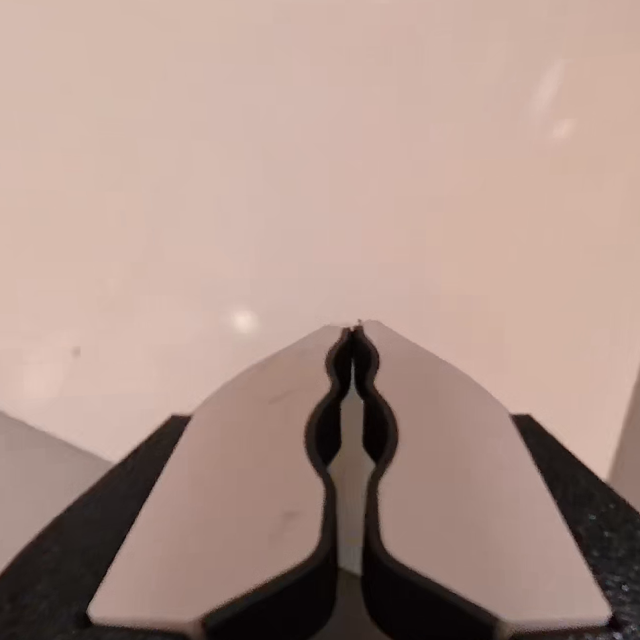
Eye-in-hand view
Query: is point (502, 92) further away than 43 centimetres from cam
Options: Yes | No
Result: No
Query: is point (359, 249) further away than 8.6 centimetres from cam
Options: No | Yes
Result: Yes
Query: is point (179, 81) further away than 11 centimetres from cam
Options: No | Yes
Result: Yes
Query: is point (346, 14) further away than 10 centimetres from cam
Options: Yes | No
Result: Yes
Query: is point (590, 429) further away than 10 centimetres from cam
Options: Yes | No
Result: Yes
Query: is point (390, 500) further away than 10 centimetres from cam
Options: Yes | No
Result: No
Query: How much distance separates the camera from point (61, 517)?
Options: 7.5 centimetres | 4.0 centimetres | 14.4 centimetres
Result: 7.5 centimetres
